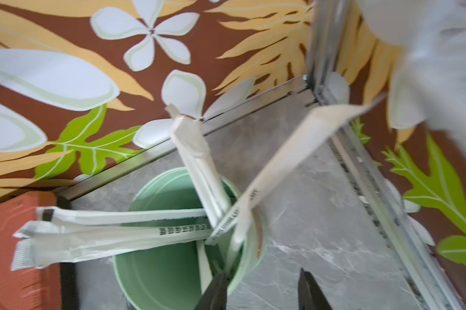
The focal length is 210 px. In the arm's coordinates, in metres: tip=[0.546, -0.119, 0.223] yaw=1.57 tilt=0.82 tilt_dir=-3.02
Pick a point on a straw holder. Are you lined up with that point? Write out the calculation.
Straw holder: at (153, 277)
Where the gripper would land, going straight down: (277, 261)
Error right in the image ≈ -0.101 m
Error up in the image ≈ -0.008 m
Image right, in the arm's axes = (cos(yaw), sin(yaw)) = (cos(1.57), sin(1.57)) = (0.001, 1.000)
Image up, in the arm's axes = (-sin(yaw), cos(yaw)) = (-1.000, 0.001)
Move = error right × image right + error up × image up = -0.101 × (0.001, 1.000) + (-0.008) × (-1.000, 0.001) = (0.008, -0.101) m
New position = tip + move = (0.546, -0.119) + (0.008, -0.101) = (0.554, -0.220) m
Length of the move = √(0.008² + (-0.101)²) = 0.101 m
Lined up (within 0.02 m)? 0.101 ≥ 0.02, so no
